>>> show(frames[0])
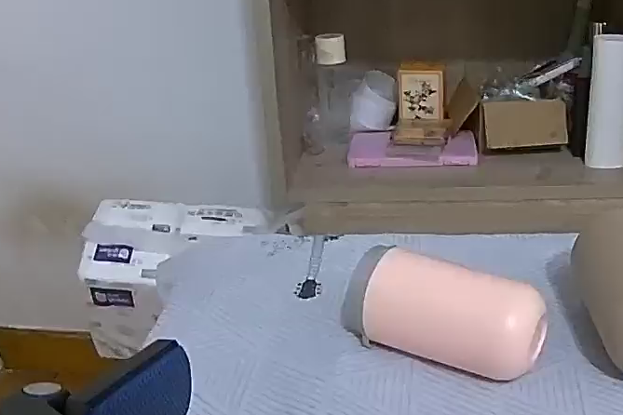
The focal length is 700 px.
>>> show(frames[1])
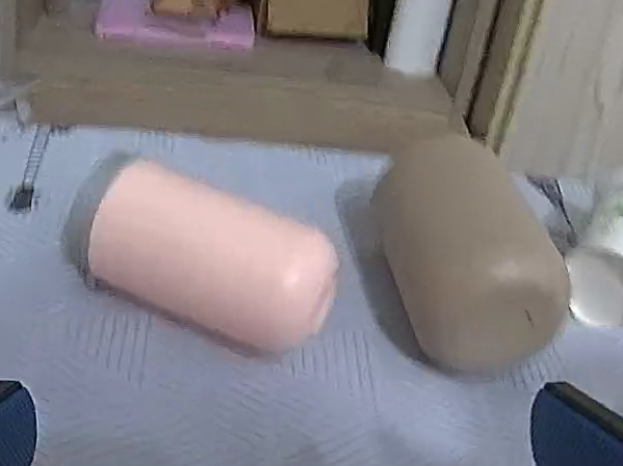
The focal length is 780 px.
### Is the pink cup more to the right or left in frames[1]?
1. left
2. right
1. left

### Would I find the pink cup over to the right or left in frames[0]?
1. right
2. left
1. right

